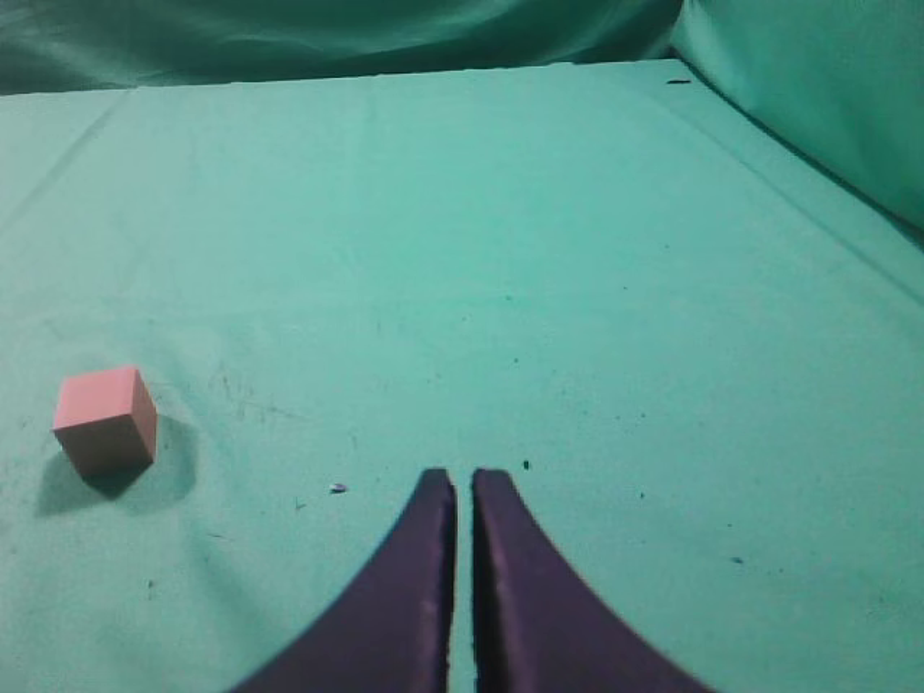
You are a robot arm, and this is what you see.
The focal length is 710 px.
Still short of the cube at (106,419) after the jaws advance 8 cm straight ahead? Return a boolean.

true

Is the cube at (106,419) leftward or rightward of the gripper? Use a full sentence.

Aligning the TCP with the cube at (106,419) requires a shift to the left.

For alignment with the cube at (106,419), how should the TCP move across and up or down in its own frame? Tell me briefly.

Move 13.8 cm to the left and 8.0 cm down.

